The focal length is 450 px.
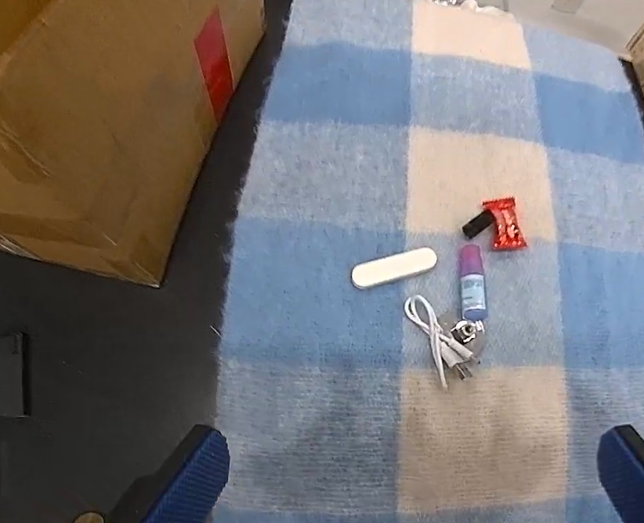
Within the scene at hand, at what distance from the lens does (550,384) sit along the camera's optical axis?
0.288m

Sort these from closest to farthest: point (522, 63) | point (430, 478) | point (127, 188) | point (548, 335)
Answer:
point (127, 188), point (430, 478), point (548, 335), point (522, 63)

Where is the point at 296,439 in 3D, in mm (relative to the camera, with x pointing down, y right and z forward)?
(116, -20, 280)

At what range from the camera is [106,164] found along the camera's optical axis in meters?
0.219

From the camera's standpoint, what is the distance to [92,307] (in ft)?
1.035

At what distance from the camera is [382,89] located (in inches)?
14.99

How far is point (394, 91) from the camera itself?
1.246 ft

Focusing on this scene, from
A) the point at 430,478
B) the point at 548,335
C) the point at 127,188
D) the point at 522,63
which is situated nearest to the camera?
the point at 127,188

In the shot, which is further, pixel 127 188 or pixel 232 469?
pixel 232 469

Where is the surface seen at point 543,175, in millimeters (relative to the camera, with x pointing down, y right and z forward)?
(-79, 190, 351)

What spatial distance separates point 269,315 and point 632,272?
30.5 centimetres

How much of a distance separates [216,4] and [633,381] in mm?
434

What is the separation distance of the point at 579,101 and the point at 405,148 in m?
0.207

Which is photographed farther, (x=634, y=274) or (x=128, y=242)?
(x=634, y=274)

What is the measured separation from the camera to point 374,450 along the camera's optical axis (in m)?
0.276

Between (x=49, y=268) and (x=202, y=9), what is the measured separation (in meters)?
0.233

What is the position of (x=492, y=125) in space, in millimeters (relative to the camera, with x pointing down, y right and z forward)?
(-125, 148, 368)

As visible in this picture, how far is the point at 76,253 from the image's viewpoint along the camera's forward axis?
27.3 centimetres

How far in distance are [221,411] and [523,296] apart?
0.772ft

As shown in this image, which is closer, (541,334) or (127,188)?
(127,188)

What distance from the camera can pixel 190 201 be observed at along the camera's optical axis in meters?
0.343

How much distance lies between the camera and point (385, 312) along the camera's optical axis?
0.309 metres

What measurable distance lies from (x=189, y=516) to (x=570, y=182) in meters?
0.385
